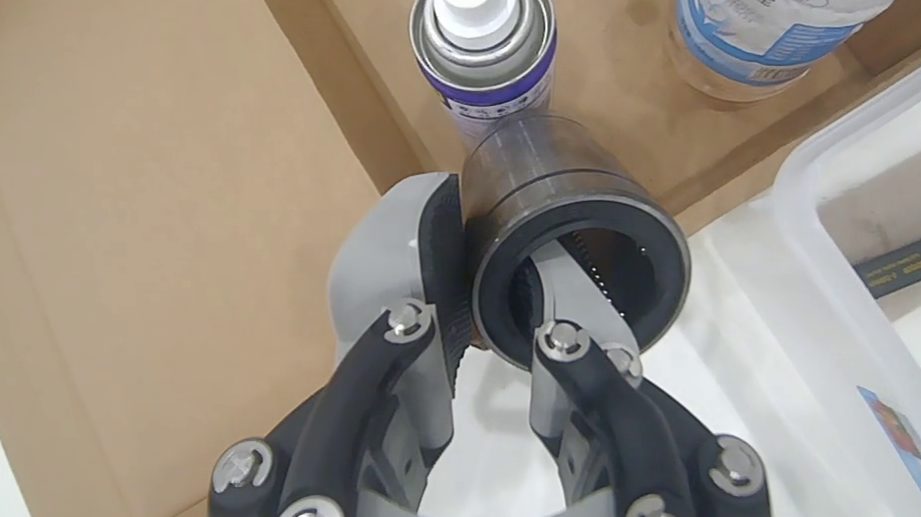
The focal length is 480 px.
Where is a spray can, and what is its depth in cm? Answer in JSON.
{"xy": [482, 23], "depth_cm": 12.6}
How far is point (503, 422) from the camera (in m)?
0.218
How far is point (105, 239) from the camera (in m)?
0.218
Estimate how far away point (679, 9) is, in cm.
20.0
